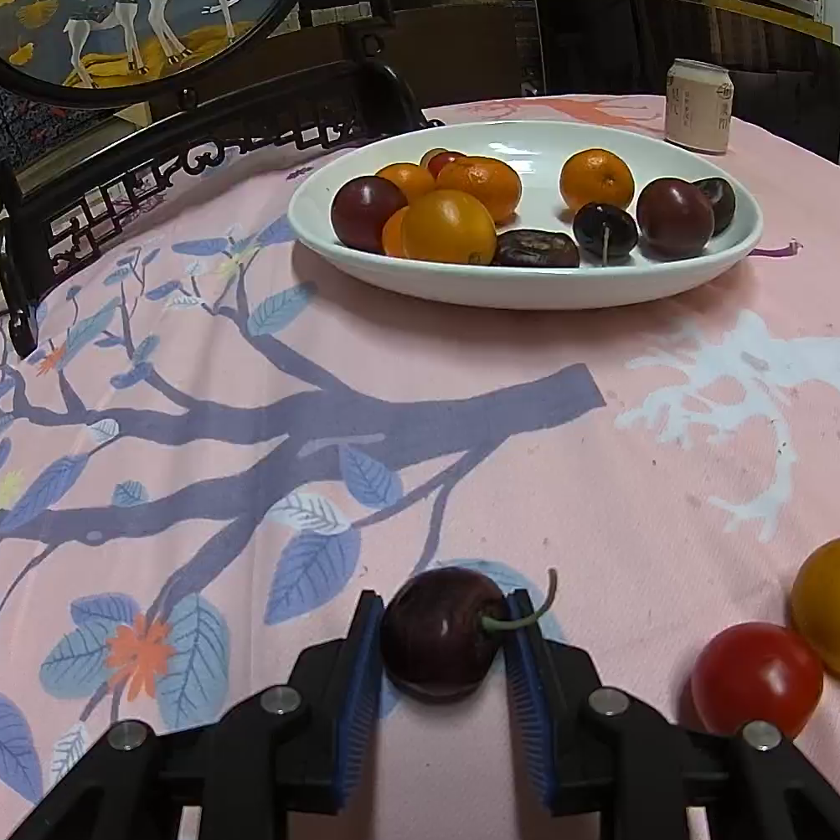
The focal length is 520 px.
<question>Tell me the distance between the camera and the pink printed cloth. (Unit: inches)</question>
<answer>6.0</answer>
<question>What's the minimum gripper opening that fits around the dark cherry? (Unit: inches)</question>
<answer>1.1</answer>
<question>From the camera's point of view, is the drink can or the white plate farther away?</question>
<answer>drink can</answer>
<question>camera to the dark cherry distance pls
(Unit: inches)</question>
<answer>4.2</answer>
